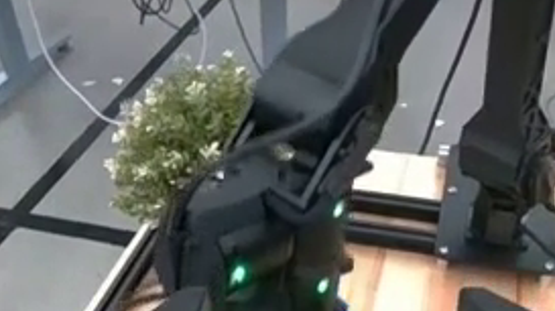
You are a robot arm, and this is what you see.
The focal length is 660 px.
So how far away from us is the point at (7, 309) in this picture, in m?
About 1.811 meters.
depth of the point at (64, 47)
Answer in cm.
About 319.4 centimeters.
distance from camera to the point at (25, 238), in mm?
About 2056 millimeters.
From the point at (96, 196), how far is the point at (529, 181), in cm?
About 180.3 centimeters.
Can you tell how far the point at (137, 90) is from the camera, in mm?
About 2832 millimeters.
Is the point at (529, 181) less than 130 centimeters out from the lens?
Yes.
